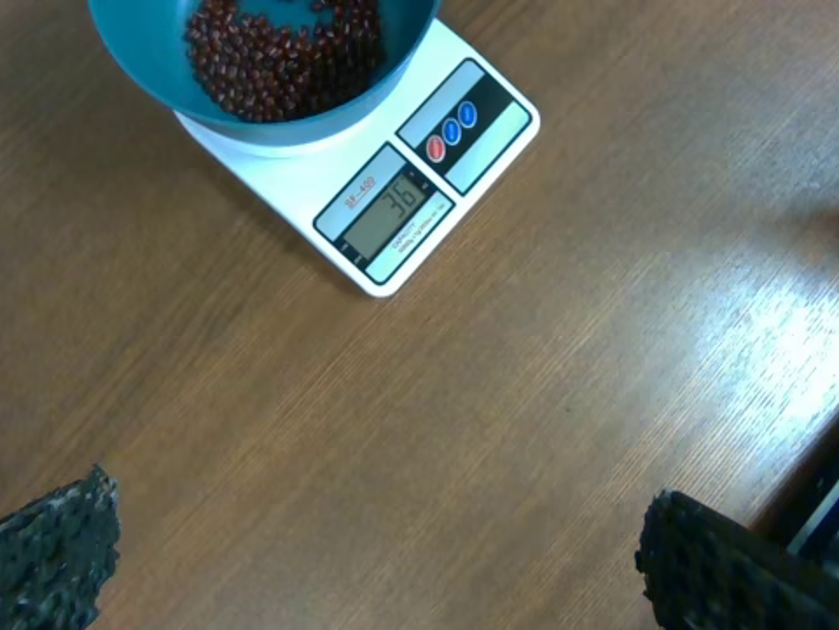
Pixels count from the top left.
Robot, is the white scale at (374, 189) under 11 cm from your finger tips? (yes/no)
no

Is the gripper more to the left than the blue bowl at (140, 25) is? (yes/no)
no

How far away along the pointing direction is the blue bowl at (140, 25) from the gripper fingertips? Tell me briefly.
25.3 cm or so.

Along the gripper frame's vertical axis, how far is the blue bowl at (140, 25) from where the gripper points? Tell me briefly.
Estimate: 7.9 cm up.

